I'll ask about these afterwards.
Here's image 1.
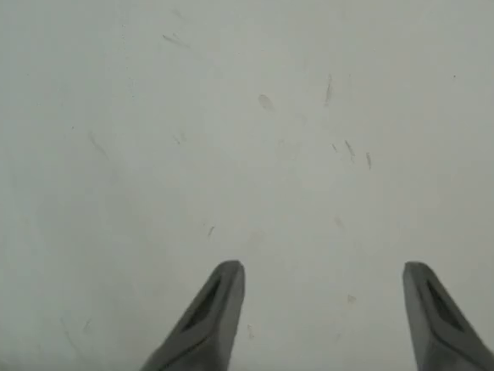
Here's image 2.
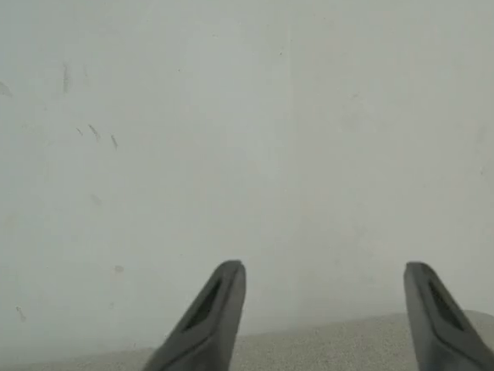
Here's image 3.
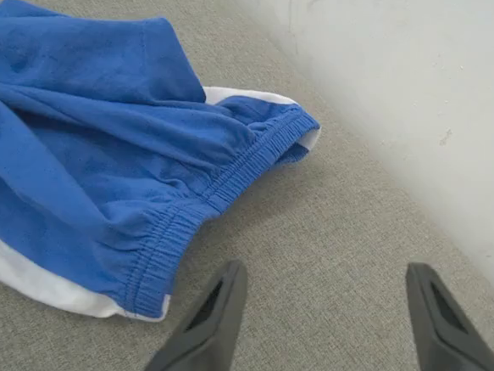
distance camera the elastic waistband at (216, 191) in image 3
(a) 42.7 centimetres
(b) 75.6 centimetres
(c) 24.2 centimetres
(c)
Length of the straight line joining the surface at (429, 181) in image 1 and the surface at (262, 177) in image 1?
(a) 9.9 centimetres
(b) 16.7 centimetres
(b)
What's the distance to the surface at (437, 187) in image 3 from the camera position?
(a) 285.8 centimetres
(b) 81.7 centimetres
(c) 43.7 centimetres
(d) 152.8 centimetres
(c)
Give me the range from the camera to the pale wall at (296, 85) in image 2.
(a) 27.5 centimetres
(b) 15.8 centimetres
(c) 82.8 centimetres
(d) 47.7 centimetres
(d)
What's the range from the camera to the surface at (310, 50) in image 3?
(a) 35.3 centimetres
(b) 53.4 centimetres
(b)
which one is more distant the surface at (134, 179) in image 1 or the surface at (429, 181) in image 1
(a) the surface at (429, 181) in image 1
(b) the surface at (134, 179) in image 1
(b)
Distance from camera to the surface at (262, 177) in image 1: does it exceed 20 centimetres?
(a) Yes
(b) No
(a)
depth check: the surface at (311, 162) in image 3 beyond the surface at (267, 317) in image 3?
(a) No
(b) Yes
(b)
